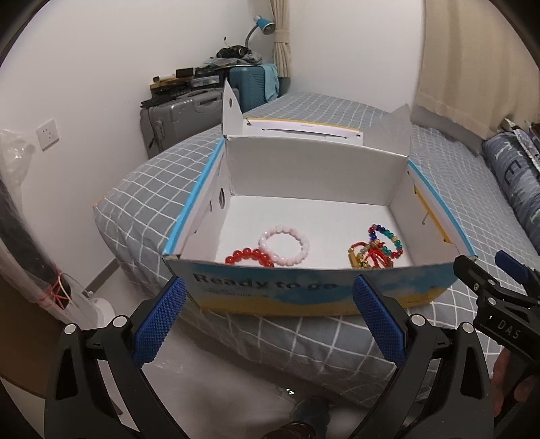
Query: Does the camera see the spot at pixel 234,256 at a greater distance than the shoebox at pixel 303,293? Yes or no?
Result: Yes
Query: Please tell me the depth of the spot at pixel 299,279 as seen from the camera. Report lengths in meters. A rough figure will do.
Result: Depth: 0.16 meters.
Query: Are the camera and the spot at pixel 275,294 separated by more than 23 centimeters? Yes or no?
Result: No
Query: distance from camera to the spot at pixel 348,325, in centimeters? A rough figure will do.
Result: I'd say 22 centimeters.
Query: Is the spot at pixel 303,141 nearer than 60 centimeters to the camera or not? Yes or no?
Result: Yes
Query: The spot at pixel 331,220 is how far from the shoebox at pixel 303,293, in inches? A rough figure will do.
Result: I get 8 inches.
